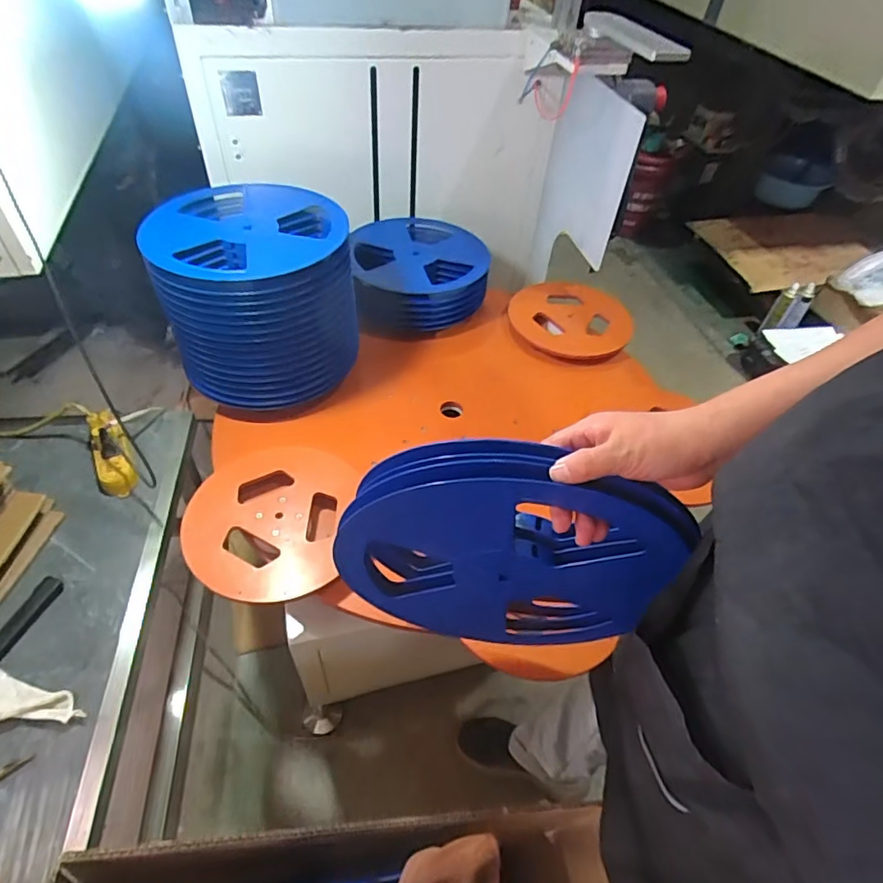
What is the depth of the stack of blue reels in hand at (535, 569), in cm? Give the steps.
Edges: (340, 517), (683, 567)
Physical size ≈ 31.9 cm
Size in pixels = √((683 − 340)² + (567 − 517)²) = 347 px
Focal length ≈ 550 px
Depth = focal length × physical size ÷ size in pixels = 550 × 31.9 ÷ 347 = 50.6 cm
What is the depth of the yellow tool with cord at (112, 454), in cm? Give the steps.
Edges: (101, 410), (123, 498)
Physical size ≈ 14.9 cm
Size in pixels = √((123 − 101)² + (498 − 410)²) = 91 px
Depth = focal length × physical size ÷ size in pixels = 550 × 14.9 ÷ 91 = 90.1 cm
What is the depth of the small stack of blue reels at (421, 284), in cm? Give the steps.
Edges: (352, 273), (489, 273)
Physical size ≈ 29.8 cm
Size in pixels = 489 − 352 = 137 px
Depth = focal length × physical size ÷ size in pixels = 550 × 29.8 ÷ 137 = 119.6 cm
